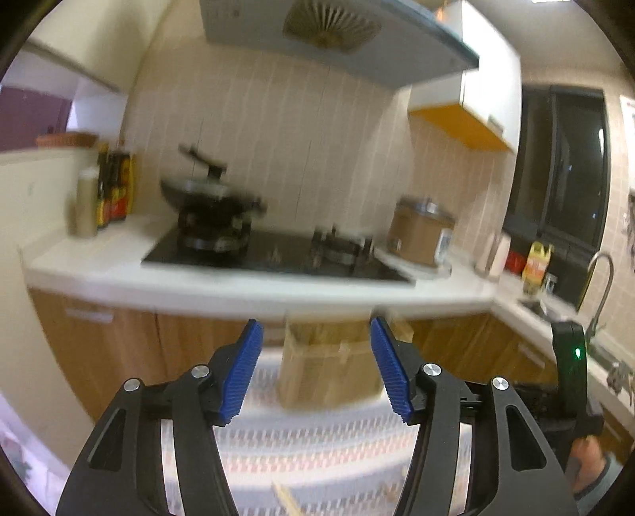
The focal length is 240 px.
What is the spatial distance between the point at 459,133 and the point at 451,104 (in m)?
0.365

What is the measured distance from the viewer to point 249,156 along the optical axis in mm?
872

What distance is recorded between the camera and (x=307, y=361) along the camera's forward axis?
0.290 metres

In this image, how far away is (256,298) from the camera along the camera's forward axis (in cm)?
44.1

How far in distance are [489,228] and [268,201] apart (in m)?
1.236

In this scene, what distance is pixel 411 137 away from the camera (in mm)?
1038

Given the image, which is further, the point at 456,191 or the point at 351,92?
the point at 456,191

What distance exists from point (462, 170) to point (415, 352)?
4.966ft

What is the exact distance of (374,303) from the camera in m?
0.533

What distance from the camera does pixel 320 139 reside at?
3.042 ft

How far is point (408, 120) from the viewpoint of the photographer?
0.996 metres

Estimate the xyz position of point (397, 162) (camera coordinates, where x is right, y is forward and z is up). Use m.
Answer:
(0.389, 1.070, 0.486)

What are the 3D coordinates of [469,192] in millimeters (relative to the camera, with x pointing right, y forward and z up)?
(901, 1203, 418)

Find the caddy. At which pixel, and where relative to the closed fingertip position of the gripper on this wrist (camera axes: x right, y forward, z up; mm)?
[329, 369], offset (16, 177, -109)

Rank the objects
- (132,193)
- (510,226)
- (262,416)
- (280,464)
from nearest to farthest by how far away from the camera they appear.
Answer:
1. (280,464)
2. (262,416)
3. (132,193)
4. (510,226)

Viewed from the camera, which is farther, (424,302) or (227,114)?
(227,114)

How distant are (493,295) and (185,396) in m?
1.021

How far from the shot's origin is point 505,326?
0.683 m
